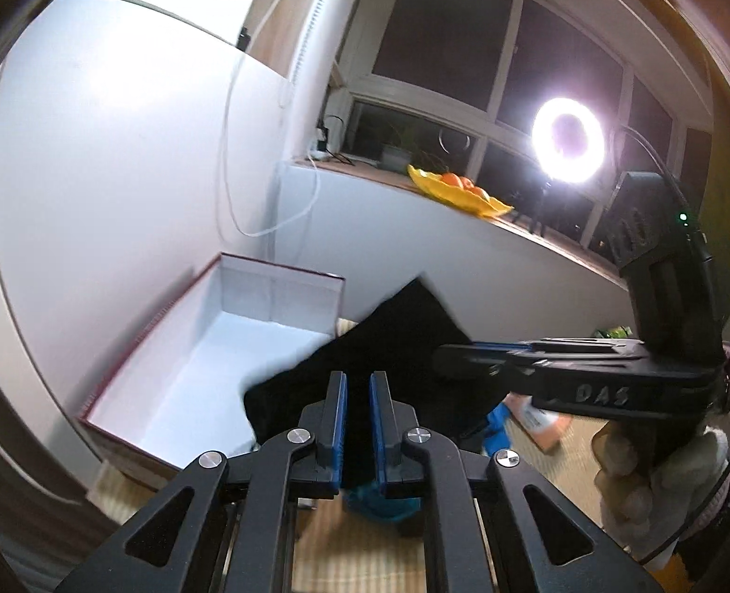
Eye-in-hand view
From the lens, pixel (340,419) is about 0.088 m away.
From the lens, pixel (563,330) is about 0.818 m away.
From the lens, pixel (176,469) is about 0.129 m away.
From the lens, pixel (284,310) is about 0.426 m away.
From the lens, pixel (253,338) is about 0.397 m away.
